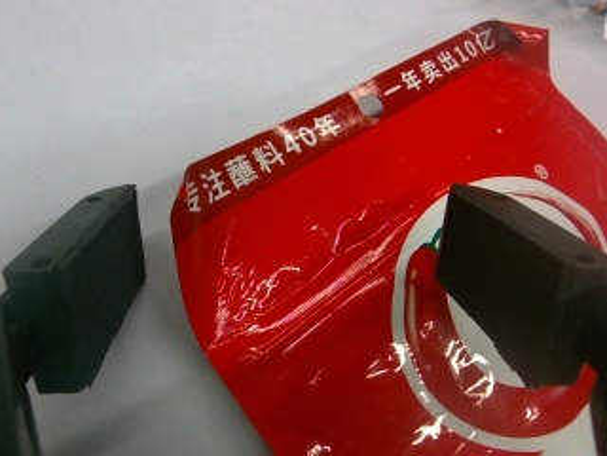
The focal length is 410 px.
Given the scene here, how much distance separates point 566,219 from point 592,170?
0.026m

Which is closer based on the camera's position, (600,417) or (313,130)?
(600,417)

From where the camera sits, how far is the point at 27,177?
0.096 meters

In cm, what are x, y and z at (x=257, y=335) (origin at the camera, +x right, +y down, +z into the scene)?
(-1.0, 2.4, 9.1)

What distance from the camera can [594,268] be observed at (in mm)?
71

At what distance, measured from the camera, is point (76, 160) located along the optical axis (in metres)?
0.102

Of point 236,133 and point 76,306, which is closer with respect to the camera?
point 76,306

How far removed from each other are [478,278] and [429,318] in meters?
0.021

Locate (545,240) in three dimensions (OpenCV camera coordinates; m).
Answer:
(0.043, 0.002, 0.077)

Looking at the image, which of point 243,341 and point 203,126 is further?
point 203,126

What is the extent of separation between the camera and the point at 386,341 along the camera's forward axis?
0.100 meters

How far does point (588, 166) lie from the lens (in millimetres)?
147

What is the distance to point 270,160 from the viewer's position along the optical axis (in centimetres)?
10.5

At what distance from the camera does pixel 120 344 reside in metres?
0.088

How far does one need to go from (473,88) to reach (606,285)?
0.292ft

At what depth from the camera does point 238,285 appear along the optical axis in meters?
0.092

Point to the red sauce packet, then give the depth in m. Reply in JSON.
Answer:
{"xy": [393, 285], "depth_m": 0.106}
